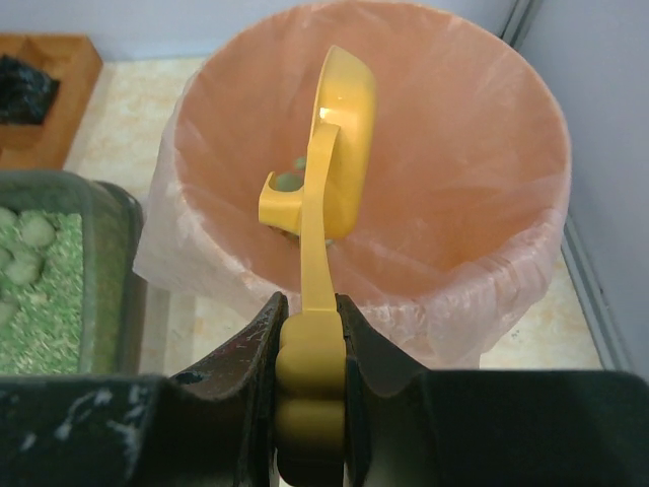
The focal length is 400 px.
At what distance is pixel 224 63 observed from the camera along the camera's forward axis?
0.886 feet

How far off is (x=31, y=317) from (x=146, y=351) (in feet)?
0.409

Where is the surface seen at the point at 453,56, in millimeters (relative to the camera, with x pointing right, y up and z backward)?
(93, 137, -283)

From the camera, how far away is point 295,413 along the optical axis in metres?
0.089

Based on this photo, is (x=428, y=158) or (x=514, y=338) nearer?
(x=428, y=158)

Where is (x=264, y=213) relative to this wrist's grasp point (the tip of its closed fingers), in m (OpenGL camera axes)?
(-0.023, 0.035, -0.025)

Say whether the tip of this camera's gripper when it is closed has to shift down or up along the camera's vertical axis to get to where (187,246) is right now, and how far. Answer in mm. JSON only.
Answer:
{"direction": "up", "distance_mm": 21}

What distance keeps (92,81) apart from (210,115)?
1.431 feet

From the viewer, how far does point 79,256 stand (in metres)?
0.448

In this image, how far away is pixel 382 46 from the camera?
0.999 ft

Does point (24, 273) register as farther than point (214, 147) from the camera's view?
Yes

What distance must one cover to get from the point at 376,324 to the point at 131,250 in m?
0.309

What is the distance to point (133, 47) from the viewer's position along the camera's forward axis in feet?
1.987

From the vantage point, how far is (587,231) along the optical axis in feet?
1.603

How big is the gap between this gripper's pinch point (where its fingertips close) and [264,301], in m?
0.052

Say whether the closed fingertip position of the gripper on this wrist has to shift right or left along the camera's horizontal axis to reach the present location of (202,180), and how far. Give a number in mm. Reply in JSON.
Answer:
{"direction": "left", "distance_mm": 71}

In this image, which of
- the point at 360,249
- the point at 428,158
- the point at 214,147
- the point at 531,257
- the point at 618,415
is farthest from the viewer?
the point at 360,249

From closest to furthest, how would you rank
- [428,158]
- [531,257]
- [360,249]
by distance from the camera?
[531,257]
[428,158]
[360,249]

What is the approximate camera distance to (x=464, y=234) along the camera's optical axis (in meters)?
0.296

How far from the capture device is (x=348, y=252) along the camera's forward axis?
15.16 inches

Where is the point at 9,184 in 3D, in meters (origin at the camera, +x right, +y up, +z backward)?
(-0.303, 0.060, -0.378)

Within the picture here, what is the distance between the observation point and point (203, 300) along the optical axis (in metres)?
0.443

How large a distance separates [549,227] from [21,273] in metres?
0.493

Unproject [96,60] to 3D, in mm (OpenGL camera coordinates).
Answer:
(-340, 278, -586)

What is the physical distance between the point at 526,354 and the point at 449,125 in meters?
0.263

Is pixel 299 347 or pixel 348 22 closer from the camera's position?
pixel 299 347

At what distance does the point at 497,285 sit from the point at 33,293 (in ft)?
1.529
